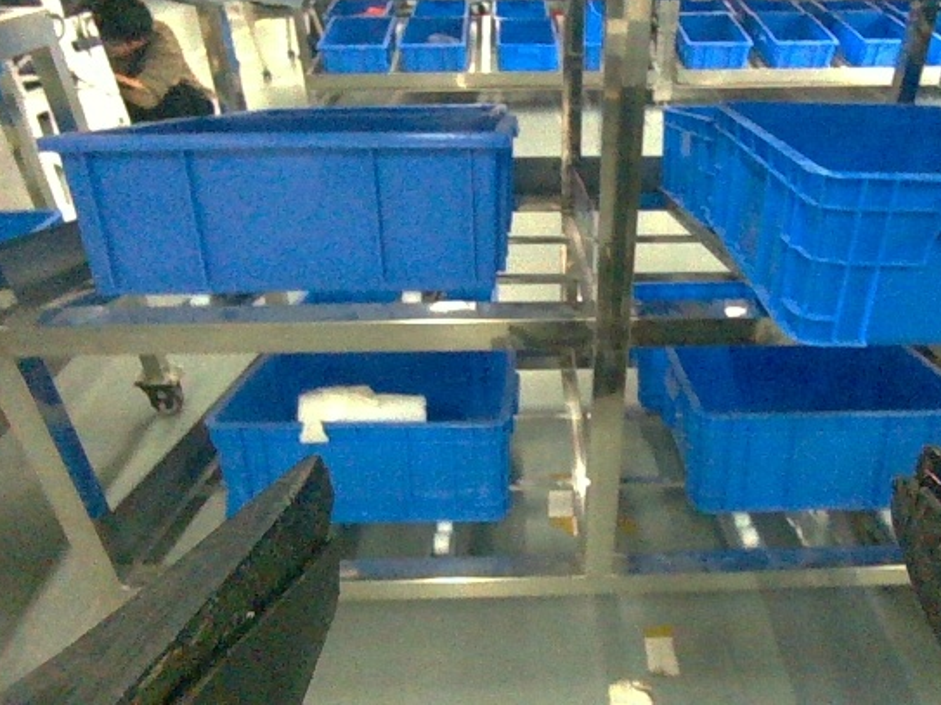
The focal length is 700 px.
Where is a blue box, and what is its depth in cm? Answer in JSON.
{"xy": [435, 470], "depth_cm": 99.8}
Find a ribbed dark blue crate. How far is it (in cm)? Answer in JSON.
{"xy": [782, 428], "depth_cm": 99.8}
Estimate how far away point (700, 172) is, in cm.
102.5
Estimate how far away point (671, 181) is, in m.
1.248
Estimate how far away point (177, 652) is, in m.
0.067
